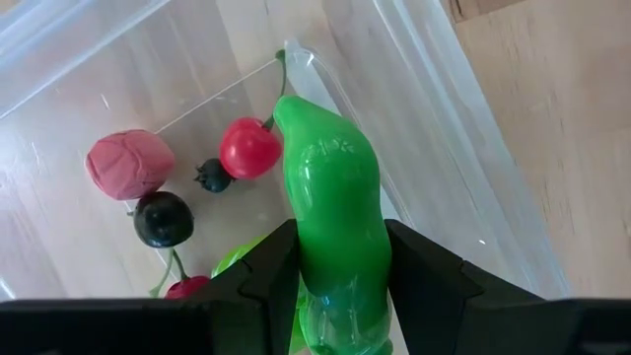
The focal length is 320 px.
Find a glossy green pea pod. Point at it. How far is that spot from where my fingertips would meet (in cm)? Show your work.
Where the fingertips would meet: pixel (347, 236), depth ≈ 11.0 cm
Glossy green pea pod: pixel (331, 167), depth ≈ 8.5 cm
Ahead = object depth - fingertip depth = 8.5 - 11.0 = -2.5 cm
Right of the fingertips ≈ -0.6 cm
Down from the fingertips ≈ -2.3 cm
Straight-line distance = √(ahead² + right² + down²) = √((-2.5)² + (-0.6)² + (-2.3)²) = 3.4 cm
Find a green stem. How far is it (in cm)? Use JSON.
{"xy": [266, 126], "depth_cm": 13.5}
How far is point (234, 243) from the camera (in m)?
0.16
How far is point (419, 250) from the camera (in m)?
0.08
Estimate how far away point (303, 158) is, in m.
0.09
